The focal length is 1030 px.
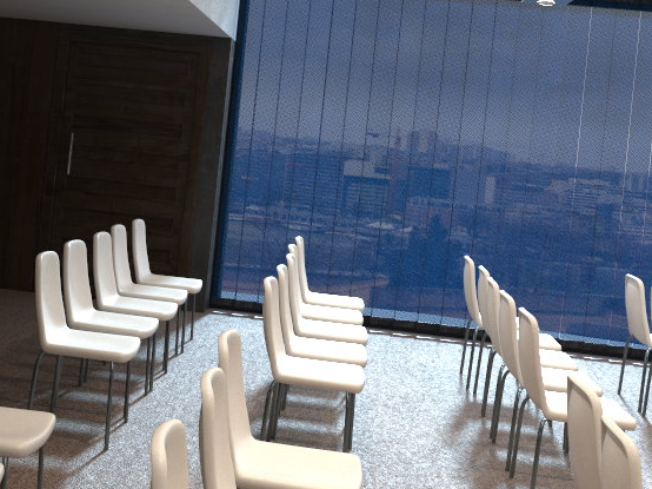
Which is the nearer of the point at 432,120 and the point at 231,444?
the point at 231,444

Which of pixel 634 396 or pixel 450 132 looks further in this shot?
pixel 450 132

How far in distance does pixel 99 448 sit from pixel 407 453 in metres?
1.67

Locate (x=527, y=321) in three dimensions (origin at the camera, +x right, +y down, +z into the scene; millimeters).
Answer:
(967, 358, 5179)

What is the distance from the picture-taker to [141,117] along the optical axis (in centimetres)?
911

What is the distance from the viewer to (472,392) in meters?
7.42

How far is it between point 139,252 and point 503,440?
306cm

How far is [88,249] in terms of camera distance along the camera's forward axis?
926 centimetres

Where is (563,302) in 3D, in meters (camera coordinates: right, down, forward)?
(2.05, 0.48, 9.36)

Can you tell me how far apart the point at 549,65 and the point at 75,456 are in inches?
230

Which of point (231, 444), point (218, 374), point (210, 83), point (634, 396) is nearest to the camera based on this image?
point (218, 374)

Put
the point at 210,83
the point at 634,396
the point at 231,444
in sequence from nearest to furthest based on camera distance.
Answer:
the point at 231,444, the point at 634,396, the point at 210,83

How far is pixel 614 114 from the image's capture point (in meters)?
9.20

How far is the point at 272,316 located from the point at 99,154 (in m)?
4.29

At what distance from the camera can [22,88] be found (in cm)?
908

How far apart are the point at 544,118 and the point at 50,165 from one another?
4429 millimetres

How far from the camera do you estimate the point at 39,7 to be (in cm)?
793

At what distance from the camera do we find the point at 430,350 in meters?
8.78

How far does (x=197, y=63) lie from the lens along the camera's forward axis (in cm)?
905

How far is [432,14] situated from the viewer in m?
9.16

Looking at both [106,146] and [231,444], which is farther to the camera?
[106,146]

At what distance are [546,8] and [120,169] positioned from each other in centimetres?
404

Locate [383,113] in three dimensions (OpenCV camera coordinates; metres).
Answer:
(0.51, -1.17, 9.26)
